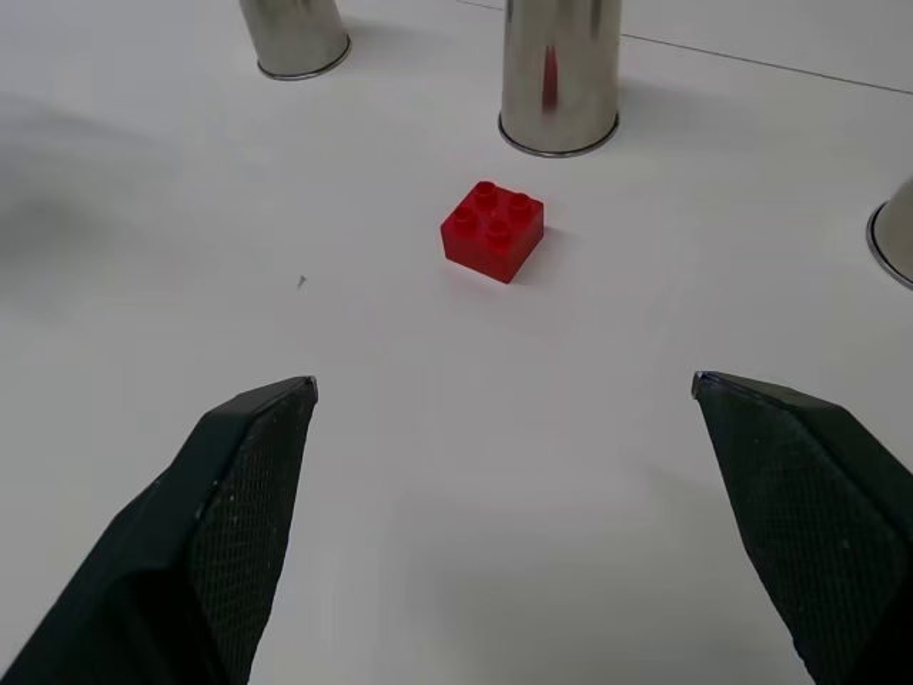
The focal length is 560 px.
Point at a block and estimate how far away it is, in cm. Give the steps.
Location: (491, 231)
Edges: (450, 211), (534, 247)
Size in the image = √((534 - 450)² + (247 - 211)²) = 91 px
Physical size ≈ 3.7 cm
Depth = focal length × physical size / size in the image = 560 × 3.7 / 91 = 22.8 cm
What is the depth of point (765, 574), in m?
0.08
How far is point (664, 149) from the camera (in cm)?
26.4
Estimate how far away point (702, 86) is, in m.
0.29
